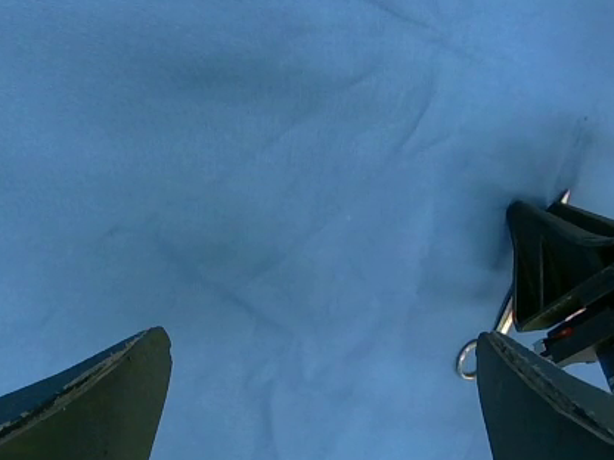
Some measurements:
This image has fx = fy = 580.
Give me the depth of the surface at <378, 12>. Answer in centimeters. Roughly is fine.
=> 27cm
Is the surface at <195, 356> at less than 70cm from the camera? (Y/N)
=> Y
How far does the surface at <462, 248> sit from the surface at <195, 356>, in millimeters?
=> 165mm
